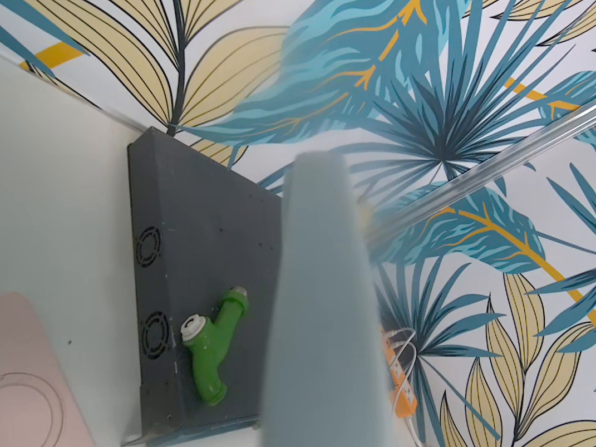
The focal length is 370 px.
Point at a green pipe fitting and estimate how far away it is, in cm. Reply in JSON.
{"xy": [205, 337], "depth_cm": 30.4}
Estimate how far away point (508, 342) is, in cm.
70.7
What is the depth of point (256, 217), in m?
0.491
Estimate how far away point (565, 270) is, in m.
0.683
